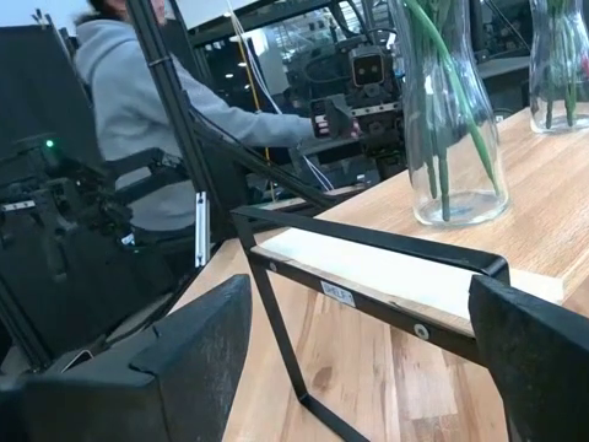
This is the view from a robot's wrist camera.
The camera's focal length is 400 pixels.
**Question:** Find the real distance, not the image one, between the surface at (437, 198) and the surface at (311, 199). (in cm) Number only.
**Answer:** 56.0

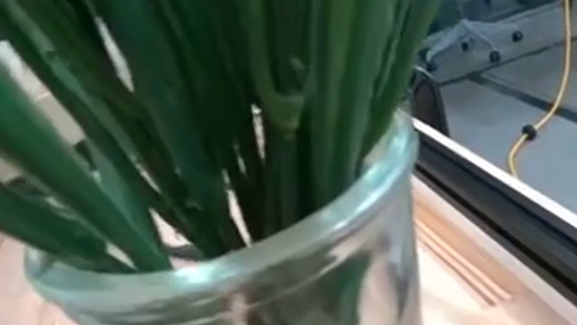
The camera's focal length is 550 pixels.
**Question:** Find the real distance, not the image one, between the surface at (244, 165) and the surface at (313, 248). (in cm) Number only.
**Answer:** 1.3

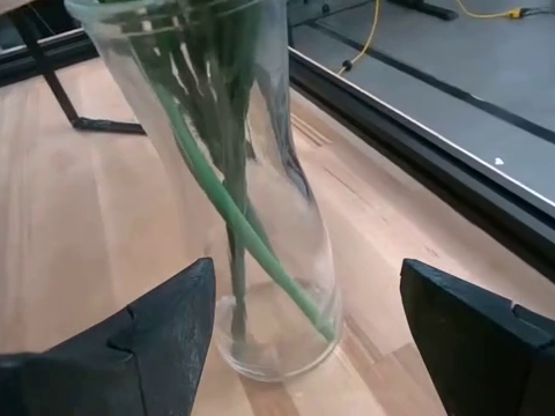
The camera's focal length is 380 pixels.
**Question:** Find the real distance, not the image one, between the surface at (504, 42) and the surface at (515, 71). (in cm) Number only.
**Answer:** 37.3

